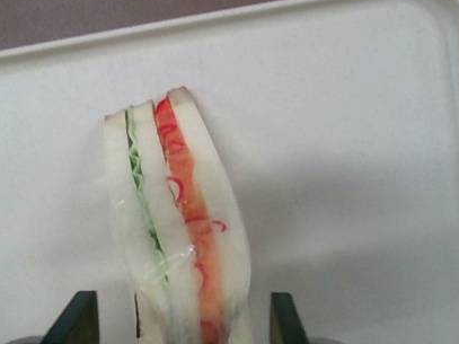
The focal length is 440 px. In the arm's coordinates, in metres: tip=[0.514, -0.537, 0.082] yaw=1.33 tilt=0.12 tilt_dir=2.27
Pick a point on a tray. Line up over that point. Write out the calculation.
Tray: at (342, 100)
Where the gripper would land: (186, 309)
Offset right in the image ≈ 0.087 m
Offset up in the image ≈ 0.083 m
Image right, in the arm's axes = (cos(yaw), sin(yaw)) = (cos(1.33), sin(1.33)) = (0.238, 0.971)
Image up, in the arm's axes = (-sin(yaw), cos(yaw)) = (-0.971, 0.238)
Move = offset right × image right + offset up × image up = 0.087 × (0.238, 0.971) + 0.083 × (-0.971, 0.238) = (-0.060, 0.104) m
Target = tip + move = (0.514, -0.537) + (-0.060, 0.104) = (0.454, -0.433) m
Length of the move = √((-0.060)² + 0.104²) = 0.120 m
Already lined up (within 0.02 m)? 0.120 ≥ 0.02, so no
